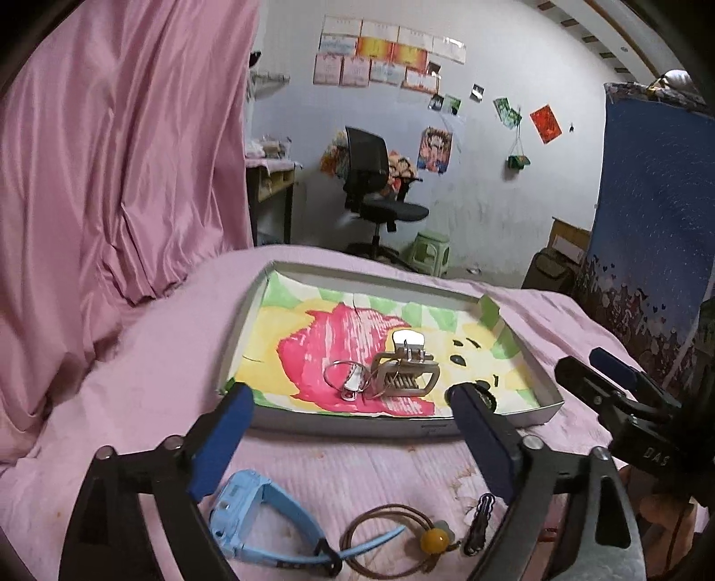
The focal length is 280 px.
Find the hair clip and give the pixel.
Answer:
(404, 373)

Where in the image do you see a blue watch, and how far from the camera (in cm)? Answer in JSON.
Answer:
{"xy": [250, 519], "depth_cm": 10.9}

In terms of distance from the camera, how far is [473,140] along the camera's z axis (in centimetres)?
176.7

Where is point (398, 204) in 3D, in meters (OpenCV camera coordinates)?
(0.303, -0.720, 1.730)

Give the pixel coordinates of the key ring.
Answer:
(346,380)

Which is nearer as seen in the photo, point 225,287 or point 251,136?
point 225,287

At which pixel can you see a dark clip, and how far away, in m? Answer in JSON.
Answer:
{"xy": [478, 523], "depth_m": 0.143}

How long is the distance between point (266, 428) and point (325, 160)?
2.041 metres

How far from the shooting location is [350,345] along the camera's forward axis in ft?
0.995

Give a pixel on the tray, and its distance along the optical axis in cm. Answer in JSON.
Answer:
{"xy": [357, 425], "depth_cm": 18.8}

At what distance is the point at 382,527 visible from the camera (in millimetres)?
135

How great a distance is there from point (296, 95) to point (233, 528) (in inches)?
88.97

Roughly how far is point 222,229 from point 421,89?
186.6cm

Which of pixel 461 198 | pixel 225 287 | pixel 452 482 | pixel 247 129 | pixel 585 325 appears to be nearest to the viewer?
pixel 452 482

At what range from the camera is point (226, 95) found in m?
0.687

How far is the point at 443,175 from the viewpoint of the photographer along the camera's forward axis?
192.5 cm

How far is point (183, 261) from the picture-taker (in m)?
0.598

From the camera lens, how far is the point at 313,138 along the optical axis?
173.0 centimetres

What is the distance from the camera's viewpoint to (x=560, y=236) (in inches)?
52.06

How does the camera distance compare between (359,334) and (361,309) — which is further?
(361,309)

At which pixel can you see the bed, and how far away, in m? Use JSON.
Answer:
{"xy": [147, 402], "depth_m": 0.173}

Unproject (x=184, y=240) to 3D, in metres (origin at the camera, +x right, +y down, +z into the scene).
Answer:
(-0.472, -0.200, 0.648)

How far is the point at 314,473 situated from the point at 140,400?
0.158 meters
